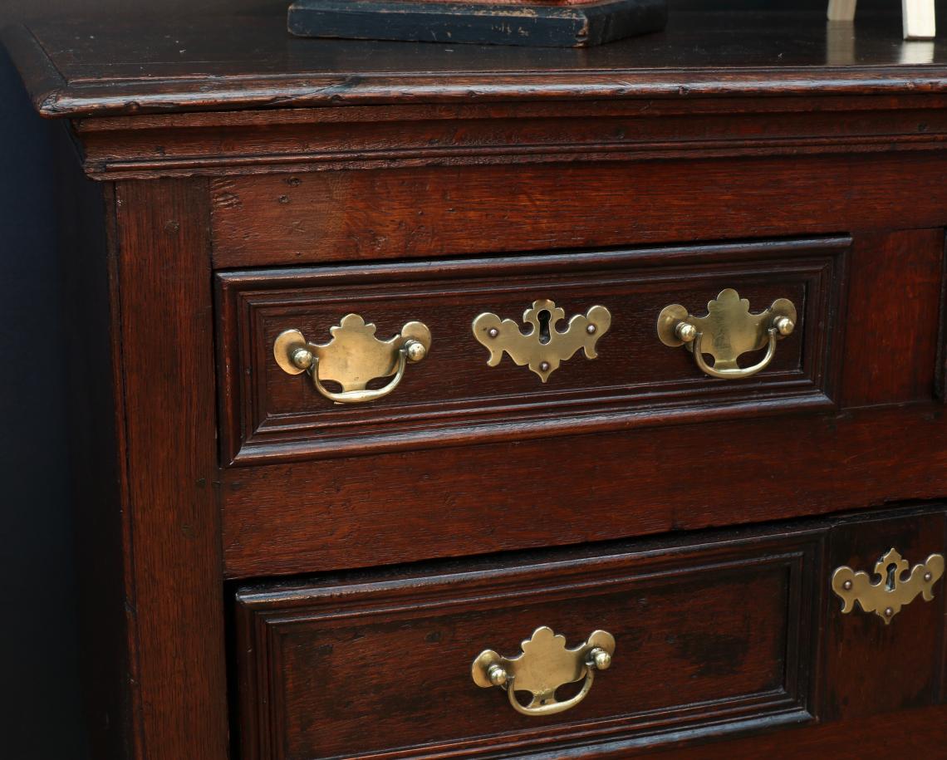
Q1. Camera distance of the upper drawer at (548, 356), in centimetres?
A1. 121.0 cm.

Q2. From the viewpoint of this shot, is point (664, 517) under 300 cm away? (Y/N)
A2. Y.

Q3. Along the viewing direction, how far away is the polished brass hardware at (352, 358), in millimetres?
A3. 1173 mm.

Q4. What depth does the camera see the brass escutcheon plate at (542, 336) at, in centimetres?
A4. 121.1 cm.

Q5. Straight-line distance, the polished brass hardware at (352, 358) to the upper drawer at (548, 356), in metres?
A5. 0.126 m.

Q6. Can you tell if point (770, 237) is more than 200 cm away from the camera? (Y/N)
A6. N.

